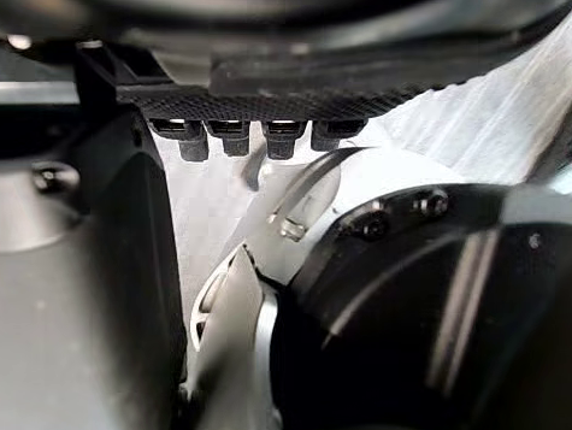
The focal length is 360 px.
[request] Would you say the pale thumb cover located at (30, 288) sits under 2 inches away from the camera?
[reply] yes
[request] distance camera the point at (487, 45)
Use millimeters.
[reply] Looks like 53 millimeters.
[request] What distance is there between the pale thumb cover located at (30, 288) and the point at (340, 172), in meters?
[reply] About 0.091 meters apart.
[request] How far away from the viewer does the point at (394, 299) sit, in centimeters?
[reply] It's 8.1 centimeters away.
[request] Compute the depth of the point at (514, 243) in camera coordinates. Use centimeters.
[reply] The depth is 8.1 centimeters.
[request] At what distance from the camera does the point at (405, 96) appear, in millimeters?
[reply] About 82 millimeters.
